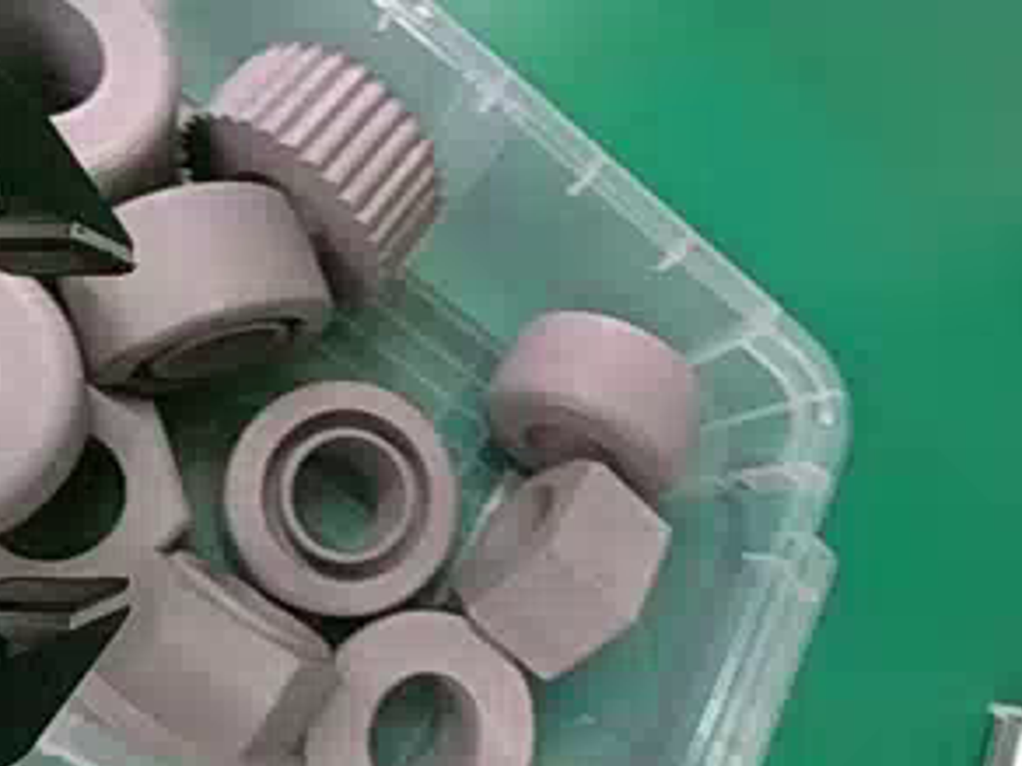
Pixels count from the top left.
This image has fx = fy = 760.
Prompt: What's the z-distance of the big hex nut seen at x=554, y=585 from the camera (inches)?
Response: Roughly 12.1 inches.

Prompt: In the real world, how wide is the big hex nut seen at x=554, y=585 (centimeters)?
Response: Roughly 8.7 centimeters.

